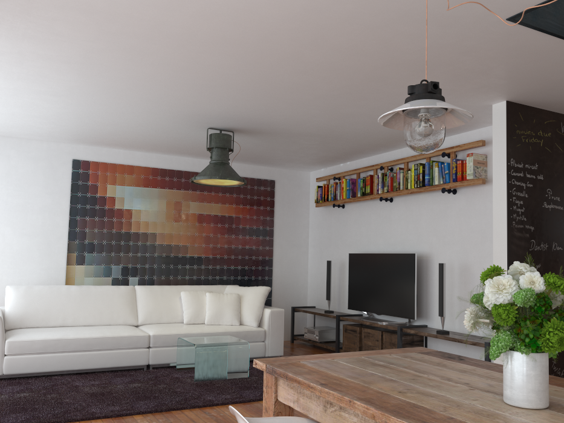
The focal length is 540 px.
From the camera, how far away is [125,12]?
2983 millimetres

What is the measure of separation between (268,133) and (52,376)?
3.20 m

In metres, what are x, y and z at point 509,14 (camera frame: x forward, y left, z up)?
(2.87, -1.22, 1.06)

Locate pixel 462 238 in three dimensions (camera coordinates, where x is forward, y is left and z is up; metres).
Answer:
(5.38, -1.82, -0.28)

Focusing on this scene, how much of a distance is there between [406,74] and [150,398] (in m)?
3.20

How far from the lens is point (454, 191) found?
5.51 meters

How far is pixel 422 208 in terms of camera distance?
5.93m

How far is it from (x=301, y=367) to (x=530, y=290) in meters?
0.96

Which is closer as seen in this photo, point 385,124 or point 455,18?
point 385,124

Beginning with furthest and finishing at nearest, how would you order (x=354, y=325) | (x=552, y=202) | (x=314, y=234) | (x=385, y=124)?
(x=314, y=234)
(x=354, y=325)
(x=552, y=202)
(x=385, y=124)

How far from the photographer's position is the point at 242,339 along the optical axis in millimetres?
5356

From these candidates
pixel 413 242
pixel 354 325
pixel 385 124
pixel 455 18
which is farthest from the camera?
pixel 354 325

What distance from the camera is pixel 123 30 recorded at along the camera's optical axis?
10.6ft

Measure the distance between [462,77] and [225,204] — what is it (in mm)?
4236

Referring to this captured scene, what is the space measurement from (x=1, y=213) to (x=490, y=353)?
594 cm

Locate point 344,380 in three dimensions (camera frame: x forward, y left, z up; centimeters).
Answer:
(193, -23, -61)

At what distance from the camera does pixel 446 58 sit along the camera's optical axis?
11.5 feet

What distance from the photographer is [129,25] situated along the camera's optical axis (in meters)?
3.14

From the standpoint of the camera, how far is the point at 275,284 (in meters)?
7.73

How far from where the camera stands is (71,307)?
18.5 feet

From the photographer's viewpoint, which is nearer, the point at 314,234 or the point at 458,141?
the point at 458,141

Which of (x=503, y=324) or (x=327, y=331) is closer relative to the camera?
(x=503, y=324)

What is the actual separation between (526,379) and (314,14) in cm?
215
